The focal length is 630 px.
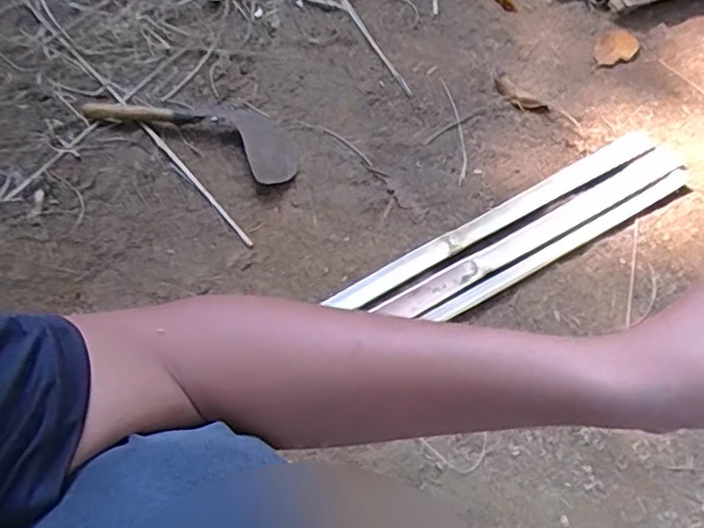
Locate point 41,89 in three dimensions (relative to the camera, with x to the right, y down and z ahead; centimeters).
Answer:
(-55.8, -31.3, 114.0)

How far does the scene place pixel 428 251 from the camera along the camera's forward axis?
928 millimetres

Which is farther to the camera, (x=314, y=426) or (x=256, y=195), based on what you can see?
(x=256, y=195)

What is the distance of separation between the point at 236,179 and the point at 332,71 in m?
0.301

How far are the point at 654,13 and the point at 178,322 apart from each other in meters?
1.208

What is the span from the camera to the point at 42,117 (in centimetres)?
111.1

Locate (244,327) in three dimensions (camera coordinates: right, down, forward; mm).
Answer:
(-58, 34, 342)

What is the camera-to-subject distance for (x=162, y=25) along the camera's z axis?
1235mm

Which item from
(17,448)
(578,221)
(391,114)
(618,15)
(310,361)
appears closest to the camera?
(17,448)

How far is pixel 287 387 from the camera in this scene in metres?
0.327

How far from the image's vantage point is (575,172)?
3.331 ft

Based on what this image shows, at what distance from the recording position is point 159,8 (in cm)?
124.0

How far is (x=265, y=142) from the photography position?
3.361ft

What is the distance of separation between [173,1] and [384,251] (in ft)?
2.314

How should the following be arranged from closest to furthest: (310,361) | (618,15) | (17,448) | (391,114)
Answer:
1. (17,448)
2. (310,361)
3. (391,114)
4. (618,15)

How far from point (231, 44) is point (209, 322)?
94.6 centimetres

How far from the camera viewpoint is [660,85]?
3.720 feet

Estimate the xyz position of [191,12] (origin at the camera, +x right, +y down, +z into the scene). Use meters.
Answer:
(-0.318, -0.498, 1.257)

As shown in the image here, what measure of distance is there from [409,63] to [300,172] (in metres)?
0.341

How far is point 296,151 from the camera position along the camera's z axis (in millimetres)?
1025

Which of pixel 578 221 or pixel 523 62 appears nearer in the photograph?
pixel 578 221

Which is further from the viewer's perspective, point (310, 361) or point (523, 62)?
point (523, 62)

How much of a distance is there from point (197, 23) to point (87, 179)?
41.6 centimetres
